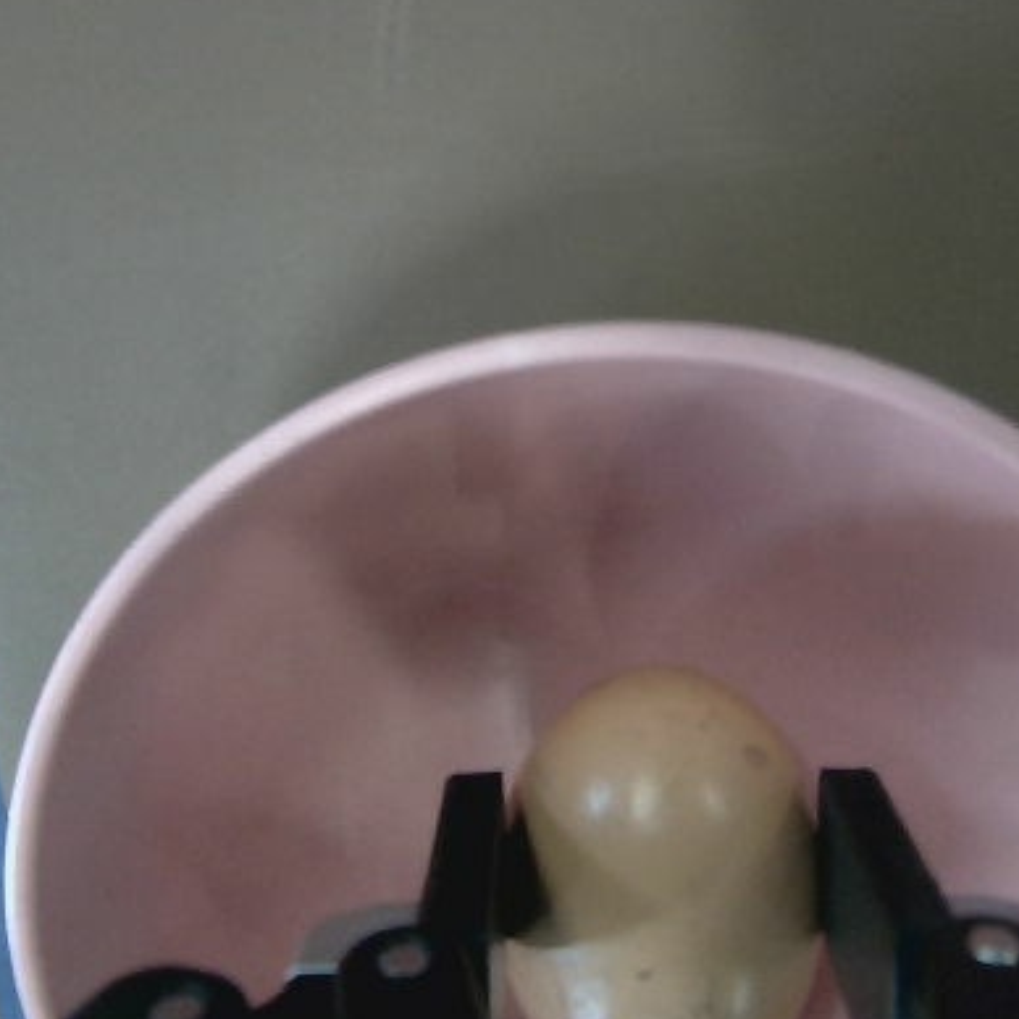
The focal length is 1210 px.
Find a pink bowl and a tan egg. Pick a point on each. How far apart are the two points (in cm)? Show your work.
Pink bowl: at (508, 521), depth ~ 16.0 cm
Tan egg: at (657, 797), depth ~ 14.1 cm
Offset in the image plane ~ 3.5 cm
Depth offset = 16.0 - 14.1 = 1.9 cm
Distance = sqrt(offset in the image plane**2 + depth offset**2) = sqrt(3.5**2 + 1.9**2) = 4.0 cm
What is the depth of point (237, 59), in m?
0.162
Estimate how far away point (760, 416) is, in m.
0.136
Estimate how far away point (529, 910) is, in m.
0.146
